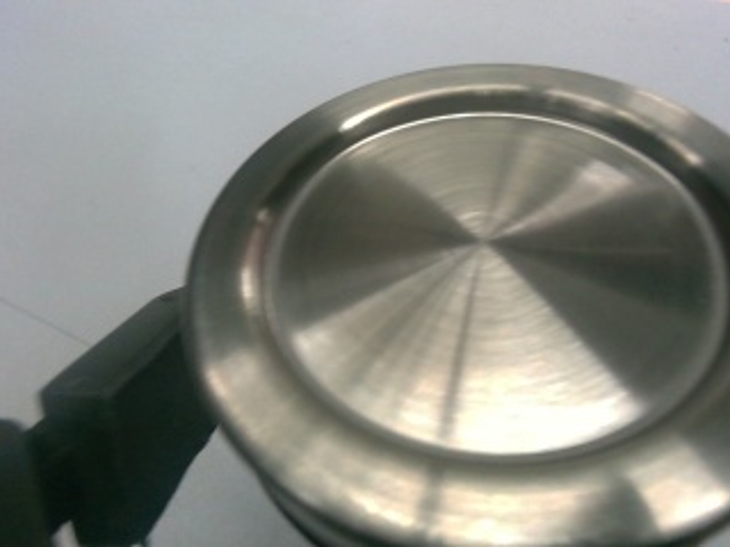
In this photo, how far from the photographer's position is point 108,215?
225 mm

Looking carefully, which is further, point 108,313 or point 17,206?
point 17,206

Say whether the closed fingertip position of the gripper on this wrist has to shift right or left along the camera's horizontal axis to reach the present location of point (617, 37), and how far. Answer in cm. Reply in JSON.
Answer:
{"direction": "right", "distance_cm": 12.2}

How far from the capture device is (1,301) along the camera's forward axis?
204 mm

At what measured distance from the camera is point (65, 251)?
0.707 feet

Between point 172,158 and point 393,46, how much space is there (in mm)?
135

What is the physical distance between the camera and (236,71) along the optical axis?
0.919ft

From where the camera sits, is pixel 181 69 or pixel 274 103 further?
pixel 181 69

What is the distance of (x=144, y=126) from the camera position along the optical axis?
0.260 metres

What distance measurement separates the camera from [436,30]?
284 mm

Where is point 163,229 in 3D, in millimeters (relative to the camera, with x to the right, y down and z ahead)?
(-85, -19, 216)

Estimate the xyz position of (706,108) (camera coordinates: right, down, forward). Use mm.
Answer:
(161, -78, 221)

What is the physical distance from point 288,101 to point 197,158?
5.6cm

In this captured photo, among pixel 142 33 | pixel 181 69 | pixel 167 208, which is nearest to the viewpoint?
pixel 167 208

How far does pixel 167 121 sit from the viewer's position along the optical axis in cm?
26.0

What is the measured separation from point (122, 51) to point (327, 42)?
0.410 feet

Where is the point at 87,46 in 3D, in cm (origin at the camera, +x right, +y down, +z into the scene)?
(-16.9, -13.9, 31.4)

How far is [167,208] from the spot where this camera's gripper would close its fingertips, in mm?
155

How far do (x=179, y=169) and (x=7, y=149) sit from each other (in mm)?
98

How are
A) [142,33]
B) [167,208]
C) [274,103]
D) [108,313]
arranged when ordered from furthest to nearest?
1. [142,33]
2. [274,103]
3. [167,208]
4. [108,313]

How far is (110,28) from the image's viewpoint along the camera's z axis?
12.80 inches

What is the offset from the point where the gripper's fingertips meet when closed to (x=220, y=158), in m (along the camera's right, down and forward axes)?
(-0.085, -0.061, 0.127)

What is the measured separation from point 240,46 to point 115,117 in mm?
82

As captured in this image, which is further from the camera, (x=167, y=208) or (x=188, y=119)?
(x=188, y=119)

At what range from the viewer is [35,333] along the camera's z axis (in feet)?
0.632
